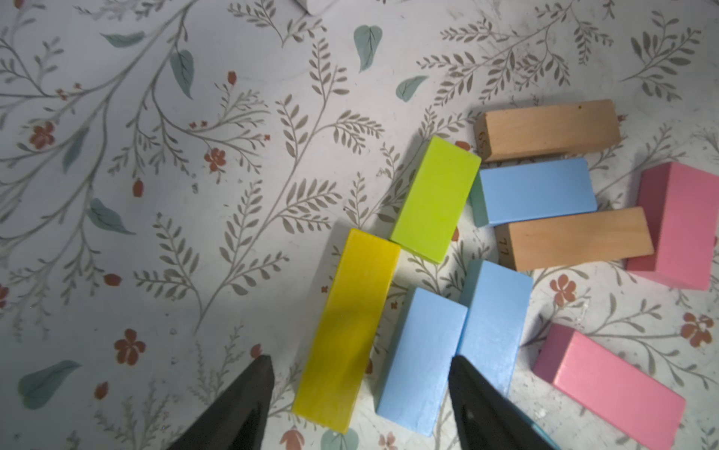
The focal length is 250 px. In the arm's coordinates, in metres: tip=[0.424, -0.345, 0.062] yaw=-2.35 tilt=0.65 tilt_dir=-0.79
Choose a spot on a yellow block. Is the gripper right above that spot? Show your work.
Yellow block: at (333, 374)
Going straight down, the gripper lands at: (358, 343)
Offset right in the picture ≈ -0.013 m
Offset up in the picture ≈ -0.013 m
Picture right, in the arm's axes = (cos(yaw), sin(yaw)) = (cos(-2.35), sin(-2.35)) = (-0.703, -0.711)
Picture up, in the arm's axes = (-sin(yaw), cos(yaw)) = (0.711, -0.703)
Move = offset right * picture right + offset up * picture up = -0.013 * (-0.703, -0.711) + (-0.013) * (0.711, -0.703) = (0.000, 0.018) m
New position = tip + move = (0.424, -0.345) + (0.000, 0.018) = (0.424, -0.327) m
Distance to move = sqrt(0.000^2 + 0.018^2) = 0.018 m
Lined up (within 0.02 m)? 0.018 < 0.02, so yes
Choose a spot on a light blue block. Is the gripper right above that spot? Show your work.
Light blue block: at (498, 289)
Going straight down, the gripper lands at: (358, 343)
Offset right in the picture ≈ 0.072 m
Offset up in the picture ≈ 0.025 m
Picture right, in the arm's axes = (cos(yaw), sin(yaw)) = (cos(-2.35), sin(-2.35)) = (-0.703, -0.711)
Picture up, in the arm's axes = (-sin(yaw), cos(yaw)) = (0.711, -0.703)
Move = offset right * picture right + offset up * picture up = 0.072 * (-0.703, -0.711) + 0.025 * (0.711, -0.703) = (-0.033, -0.069) m
New position = tip + move = (0.424, -0.345) + (-0.033, -0.069) = (0.391, -0.414) m
Distance to move = sqrt((-0.033)^2 + (-0.069)^2) = 0.076 m
Lined up (within 0.02 m)? 0.076 >= 0.02, so no
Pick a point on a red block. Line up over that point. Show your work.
Red block: at (582, 369)
Going straight down, the gripper lands at: (358, 343)
Offset right in the picture ≈ 0.112 m
Offset up in the picture ≈ -0.012 m
Picture right, in the arm's axes = (cos(yaw), sin(yaw)) = (cos(-2.35), sin(-2.35)) = (-0.703, -0.711)
Picture up, in the arm's axes = (-sin(yaw), cos(yaw)) = (0.711, -0.703)
Move = offset right * picture right + offset up * picture up = 0.112 * (-0.703, -0.711) + (-0.012) * (0.711, -0.703) = (-0.087, -0.071) m
New position = tip + move = (0.424, -0.345) + (-0.087, -0.071) = (0.337, -0.416) m
Distance to move = sqrt((-0.087)^2 + (-0.071)^2) = 0.112 m
Already lined up (within 0.02 m)? 0.112 >= 0.02, so no
